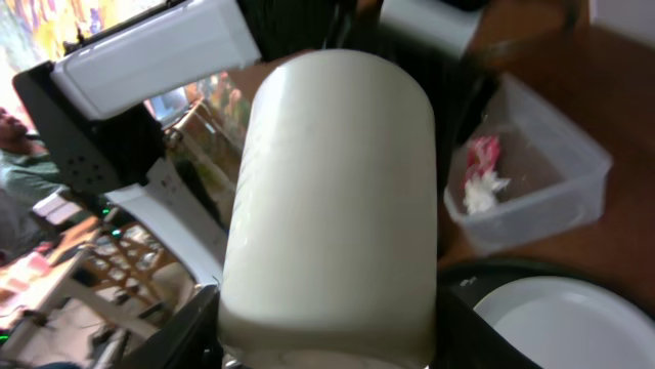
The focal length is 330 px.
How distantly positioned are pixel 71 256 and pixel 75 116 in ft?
3.63

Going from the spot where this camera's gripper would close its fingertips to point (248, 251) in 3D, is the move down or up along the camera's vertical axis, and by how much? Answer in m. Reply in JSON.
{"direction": "up", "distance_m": 0.018}

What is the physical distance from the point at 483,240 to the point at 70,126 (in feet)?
1.62

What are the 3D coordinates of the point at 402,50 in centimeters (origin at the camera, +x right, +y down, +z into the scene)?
(4.2, -7.2, 17.8)

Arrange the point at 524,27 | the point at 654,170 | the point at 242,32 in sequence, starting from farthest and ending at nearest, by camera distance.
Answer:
the point at 524,27 > the point at 654,170 > the point at 242,32

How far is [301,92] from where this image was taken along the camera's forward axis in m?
0.10

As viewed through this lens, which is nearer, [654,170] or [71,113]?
[71,113]

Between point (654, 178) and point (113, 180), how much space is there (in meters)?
0.66

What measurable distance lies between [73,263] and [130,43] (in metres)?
1.15

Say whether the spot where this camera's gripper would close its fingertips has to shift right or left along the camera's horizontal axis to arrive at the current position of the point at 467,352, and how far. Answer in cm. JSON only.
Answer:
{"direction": "right", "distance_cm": 3.2}

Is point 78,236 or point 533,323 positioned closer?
point 533,323

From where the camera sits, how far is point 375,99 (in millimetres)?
95

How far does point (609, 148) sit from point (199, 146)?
2220 mm

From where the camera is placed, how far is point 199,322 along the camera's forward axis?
7.9 cm

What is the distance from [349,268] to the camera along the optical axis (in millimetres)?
76

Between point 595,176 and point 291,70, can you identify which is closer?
point 291,70

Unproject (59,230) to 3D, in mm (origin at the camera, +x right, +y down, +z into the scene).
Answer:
(-1052, 184, 1307)

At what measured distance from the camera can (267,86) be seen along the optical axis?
10.9 centimetres

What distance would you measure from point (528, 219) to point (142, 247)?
2.02m

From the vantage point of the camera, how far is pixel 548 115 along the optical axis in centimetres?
48.8

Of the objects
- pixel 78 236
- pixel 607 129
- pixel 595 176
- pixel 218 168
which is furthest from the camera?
pixel 218 168

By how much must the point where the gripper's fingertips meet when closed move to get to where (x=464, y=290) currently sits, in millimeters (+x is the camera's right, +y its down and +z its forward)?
(192, 112, 360)

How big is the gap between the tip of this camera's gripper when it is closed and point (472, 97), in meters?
0.15

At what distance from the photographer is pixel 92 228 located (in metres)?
1.24

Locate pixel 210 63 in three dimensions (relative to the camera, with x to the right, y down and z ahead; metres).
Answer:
(-0.092, -0.097, 0.265)

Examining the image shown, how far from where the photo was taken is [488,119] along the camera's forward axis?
666 mm

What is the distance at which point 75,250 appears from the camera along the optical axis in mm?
1152
